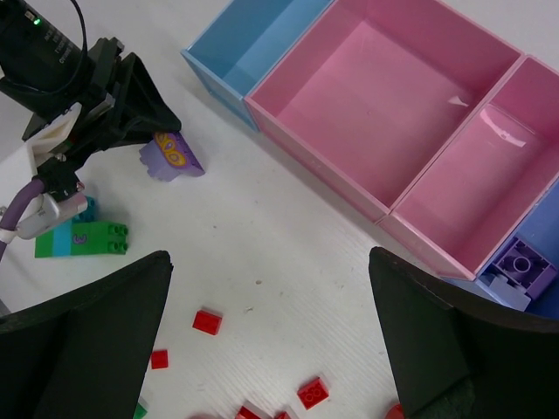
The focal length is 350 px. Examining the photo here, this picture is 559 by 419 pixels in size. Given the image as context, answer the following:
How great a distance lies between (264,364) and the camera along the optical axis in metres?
0.323

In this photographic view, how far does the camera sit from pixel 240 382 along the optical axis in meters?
0.323

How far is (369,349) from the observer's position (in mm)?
313

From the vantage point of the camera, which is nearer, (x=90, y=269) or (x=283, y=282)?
(x=283, y=282)

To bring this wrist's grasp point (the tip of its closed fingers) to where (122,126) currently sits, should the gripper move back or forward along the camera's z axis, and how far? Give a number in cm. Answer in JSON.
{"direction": "forward", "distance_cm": 9.5}

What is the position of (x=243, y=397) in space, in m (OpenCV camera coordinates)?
(-0.036, 0.174, 0.321)

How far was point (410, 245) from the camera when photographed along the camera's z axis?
0.299 m

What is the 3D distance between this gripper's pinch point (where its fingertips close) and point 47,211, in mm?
138

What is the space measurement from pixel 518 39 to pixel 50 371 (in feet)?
1.438

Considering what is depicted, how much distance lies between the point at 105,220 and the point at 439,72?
0.372 m

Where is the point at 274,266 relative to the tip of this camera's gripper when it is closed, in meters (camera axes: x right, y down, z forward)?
(-0.001, 0.034, 0.186)

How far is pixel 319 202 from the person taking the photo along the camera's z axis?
33.8 centimetres

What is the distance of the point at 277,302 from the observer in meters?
0.329

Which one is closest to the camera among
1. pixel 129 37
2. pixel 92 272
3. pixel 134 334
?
pixel 134 334

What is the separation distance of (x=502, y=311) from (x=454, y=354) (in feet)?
0.052

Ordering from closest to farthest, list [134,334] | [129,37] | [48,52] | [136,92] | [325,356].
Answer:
[134,334] → [48,52] → [136,92] → [325,356] → [129,37]

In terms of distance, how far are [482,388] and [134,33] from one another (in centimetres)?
45.3

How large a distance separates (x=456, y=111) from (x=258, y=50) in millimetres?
211

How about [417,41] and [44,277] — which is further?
[44,277]

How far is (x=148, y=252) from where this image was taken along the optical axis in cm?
35.2

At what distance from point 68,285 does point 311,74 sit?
333 millimetres

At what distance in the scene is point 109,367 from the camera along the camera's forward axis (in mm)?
96

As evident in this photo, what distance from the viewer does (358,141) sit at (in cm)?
33.9

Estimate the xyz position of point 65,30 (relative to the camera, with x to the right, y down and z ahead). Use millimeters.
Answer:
(-254, -215, 403)

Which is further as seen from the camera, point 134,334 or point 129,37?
point 129,37

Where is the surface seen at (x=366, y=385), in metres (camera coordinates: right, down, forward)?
(0.077, 0.157, 0.309)

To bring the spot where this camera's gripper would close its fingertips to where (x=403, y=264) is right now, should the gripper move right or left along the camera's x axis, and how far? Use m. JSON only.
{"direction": "right", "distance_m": 0.047}
